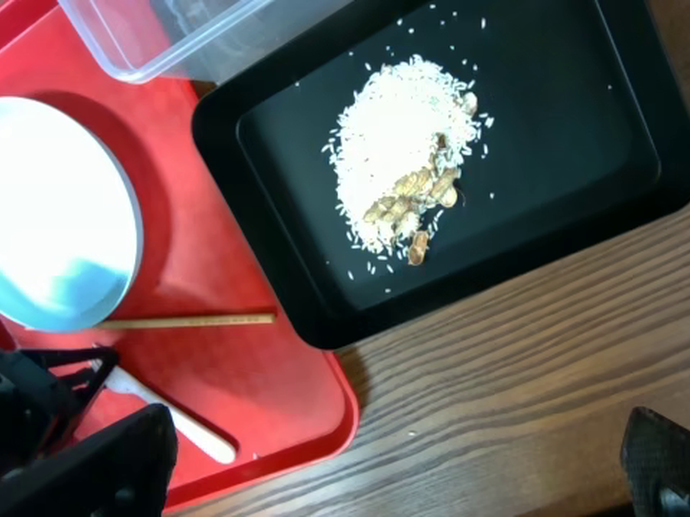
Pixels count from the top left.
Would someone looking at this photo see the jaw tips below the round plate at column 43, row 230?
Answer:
yes
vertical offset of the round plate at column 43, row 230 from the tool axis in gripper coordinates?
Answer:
down by 6.5 cm
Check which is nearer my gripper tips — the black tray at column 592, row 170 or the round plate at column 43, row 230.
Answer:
black tray
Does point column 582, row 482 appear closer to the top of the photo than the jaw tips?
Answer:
no
